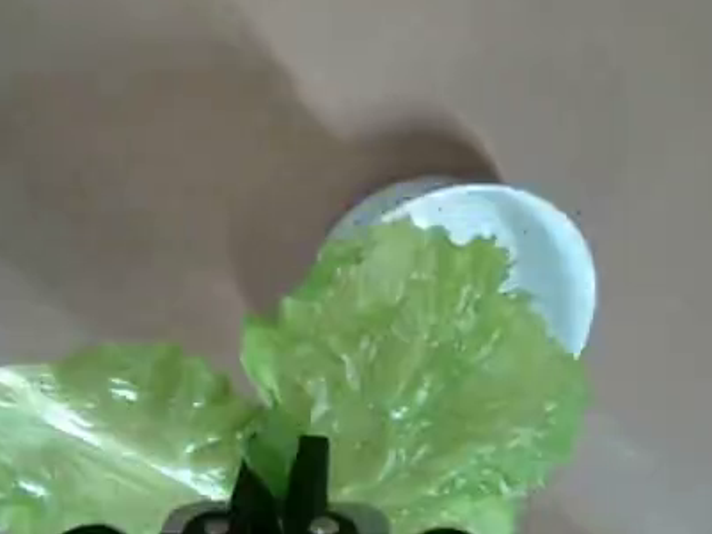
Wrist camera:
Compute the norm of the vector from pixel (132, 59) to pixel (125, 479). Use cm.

14.7 cm

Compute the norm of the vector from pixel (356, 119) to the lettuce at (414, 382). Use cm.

13.3 cm

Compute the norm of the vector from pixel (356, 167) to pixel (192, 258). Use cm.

7.3 cm

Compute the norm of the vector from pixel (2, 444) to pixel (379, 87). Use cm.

17.7 cm

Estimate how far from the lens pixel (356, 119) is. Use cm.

26.3 cm

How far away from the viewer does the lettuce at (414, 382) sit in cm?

16.0 cm

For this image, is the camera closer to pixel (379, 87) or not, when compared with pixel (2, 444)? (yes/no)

no

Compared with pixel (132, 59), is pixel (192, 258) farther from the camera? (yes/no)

yes

